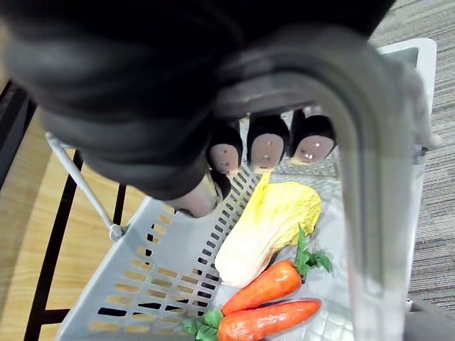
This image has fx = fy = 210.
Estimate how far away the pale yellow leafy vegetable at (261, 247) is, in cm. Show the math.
Physical span ~ 16.7 cm
Edge pixels: (238, 287), (299, 184)
Apparent span = sqrt((299 - 238)**2 + (287 - 184)**2) = 120 px
Depth = focal length * physical span / apparent span = 210 * 16.7 / 120 = 29.2 cm
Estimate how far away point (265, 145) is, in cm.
9.2
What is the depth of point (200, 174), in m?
0.085
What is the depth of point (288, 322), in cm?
25.9
